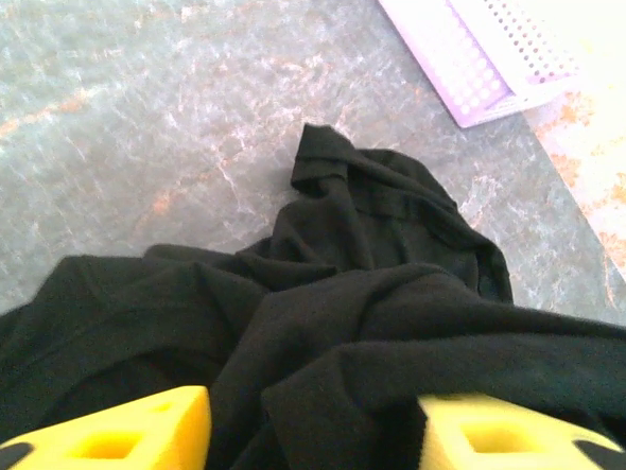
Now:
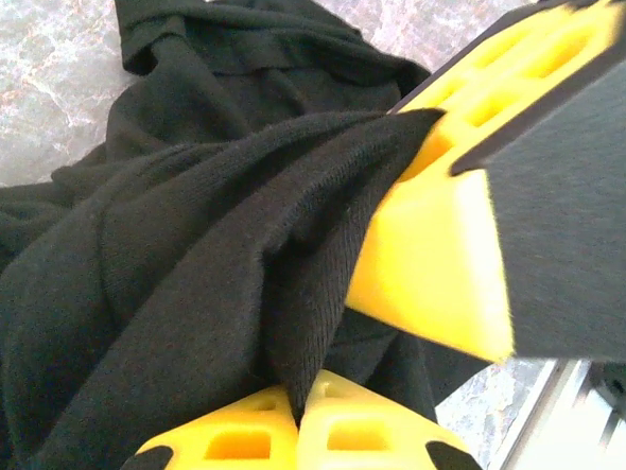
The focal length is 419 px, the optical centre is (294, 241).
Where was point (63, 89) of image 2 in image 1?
[240, 182]
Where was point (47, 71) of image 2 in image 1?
[233, 165]
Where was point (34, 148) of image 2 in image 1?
[210, 220]
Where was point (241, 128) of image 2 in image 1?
[367, 259]
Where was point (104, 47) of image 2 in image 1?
[274, 158]
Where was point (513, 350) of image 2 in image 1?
moved
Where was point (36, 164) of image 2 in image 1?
[209, 233]
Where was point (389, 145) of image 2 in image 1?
moved
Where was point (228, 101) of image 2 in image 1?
[363, 236]
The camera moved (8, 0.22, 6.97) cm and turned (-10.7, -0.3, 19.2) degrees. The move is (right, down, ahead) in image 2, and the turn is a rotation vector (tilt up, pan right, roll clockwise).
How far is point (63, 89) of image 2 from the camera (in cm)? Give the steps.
In image 1: (240, 182)
Lens distortion: small
Corrected for the turn = (240, 182) rotated by (10.7, 0.3, -19.2) degrees = (210, 123)
Disparity in x = 210 - 63 = 147 px
Pixels from centre = 210 - 294 = -84 px
Depth = (focal length × move right - pixels from centre × move ahead) / disparity = (419 × 8 - (-84) × 6.97) / 147 = (3352 - (-585.48)) / 147 = 3937.48 / 147 = 26.8 cm
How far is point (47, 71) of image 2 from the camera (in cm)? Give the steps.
In image 1: (233, 165)
Lens distortion: small
Corrected for the turn = (233, 165) rotated by (10.7, 0.3, -19.2) degrees = (196, 108)
Disparity in x = 196 - 47 = 149 px
Pixels from centre = 196 - 294 = -98 px
Depth = (focal length × move right - pixels from centre × move ahead) / disparity = (419 × 8 - (-98) × 6.97) / 149 = (3352 - (-683.06)) / 149 = 4035.06 / 149 = 27.1 cm
